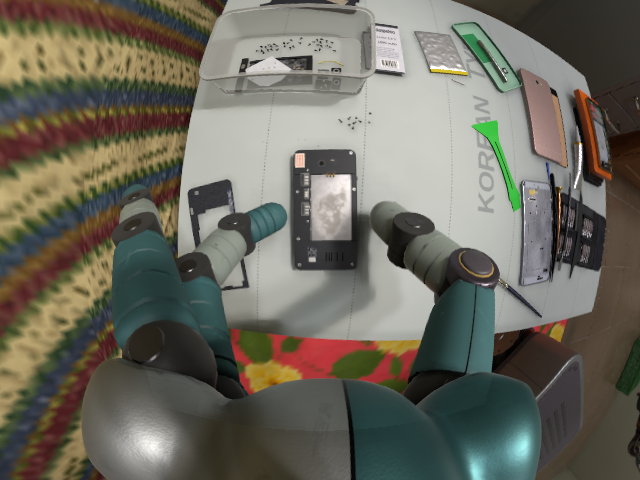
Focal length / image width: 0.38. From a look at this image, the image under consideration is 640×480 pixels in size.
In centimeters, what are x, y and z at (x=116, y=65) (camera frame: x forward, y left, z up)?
(18.9, 28.5, 24.5)

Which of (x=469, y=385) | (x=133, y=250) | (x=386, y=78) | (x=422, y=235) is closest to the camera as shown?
(x=469, y=385)

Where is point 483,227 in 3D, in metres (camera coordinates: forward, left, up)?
(0.235, -0.188, 0.014)

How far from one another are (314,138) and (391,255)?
0.14 meters

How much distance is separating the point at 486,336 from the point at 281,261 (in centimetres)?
19.6

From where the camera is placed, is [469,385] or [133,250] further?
[133,250]

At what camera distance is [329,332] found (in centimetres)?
24.9

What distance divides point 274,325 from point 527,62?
0.54 m

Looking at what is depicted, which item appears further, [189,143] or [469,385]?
[189,143]

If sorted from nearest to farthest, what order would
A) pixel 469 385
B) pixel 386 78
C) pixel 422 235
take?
pixel 469 385 → pixel 422 235 → pixel 386 78

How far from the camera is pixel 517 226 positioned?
9.18 inches

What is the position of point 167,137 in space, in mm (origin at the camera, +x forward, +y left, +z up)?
(365, 286, 192)

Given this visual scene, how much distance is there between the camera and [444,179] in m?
0.23

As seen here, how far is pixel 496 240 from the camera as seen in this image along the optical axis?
0.773 feet

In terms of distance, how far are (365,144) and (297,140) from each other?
0.07 meters

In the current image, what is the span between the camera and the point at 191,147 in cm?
23.5

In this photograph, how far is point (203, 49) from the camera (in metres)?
0.40

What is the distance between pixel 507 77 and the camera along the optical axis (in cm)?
21.4

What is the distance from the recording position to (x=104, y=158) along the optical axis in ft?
0.73

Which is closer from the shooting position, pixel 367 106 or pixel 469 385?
pixel 469 385

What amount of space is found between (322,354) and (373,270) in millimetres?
360

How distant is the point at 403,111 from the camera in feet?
0.74

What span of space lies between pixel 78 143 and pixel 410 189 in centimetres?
39.6
